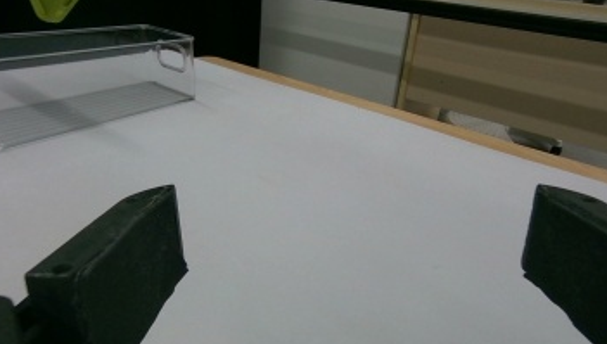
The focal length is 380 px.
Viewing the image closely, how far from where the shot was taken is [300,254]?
0.774 feet

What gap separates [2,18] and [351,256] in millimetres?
1170

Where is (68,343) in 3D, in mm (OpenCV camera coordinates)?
(-37, 27, 60)

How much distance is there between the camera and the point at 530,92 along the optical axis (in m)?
1.251

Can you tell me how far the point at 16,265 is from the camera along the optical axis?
0.215m

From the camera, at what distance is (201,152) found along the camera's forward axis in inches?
13.67

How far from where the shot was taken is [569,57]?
1.137 meters

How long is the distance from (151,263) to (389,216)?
220mm

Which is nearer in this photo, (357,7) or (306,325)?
(306,325)

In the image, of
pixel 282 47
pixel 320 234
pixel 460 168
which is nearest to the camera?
pixel 320 234

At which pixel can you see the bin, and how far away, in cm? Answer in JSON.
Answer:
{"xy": [66, 80], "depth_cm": 36.0}

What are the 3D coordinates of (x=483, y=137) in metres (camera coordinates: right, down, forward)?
(0.232, -0.044, 0.474)

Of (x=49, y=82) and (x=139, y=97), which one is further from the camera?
(x=139, y=97)

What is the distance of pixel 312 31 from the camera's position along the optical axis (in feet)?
5.448

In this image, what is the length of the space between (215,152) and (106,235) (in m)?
0.286

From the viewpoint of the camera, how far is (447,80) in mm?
1410

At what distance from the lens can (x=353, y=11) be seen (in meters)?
1.508

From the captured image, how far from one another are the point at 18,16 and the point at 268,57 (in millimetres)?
1050
